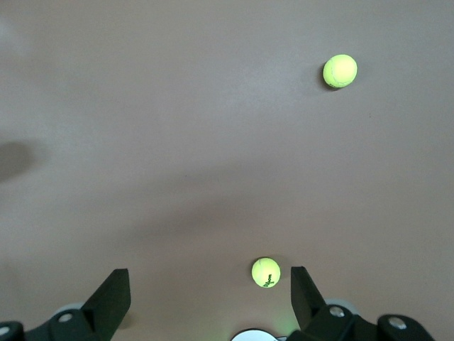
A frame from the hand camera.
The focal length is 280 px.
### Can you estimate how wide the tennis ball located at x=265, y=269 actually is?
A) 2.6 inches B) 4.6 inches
A

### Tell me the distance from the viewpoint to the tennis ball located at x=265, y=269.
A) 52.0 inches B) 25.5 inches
B

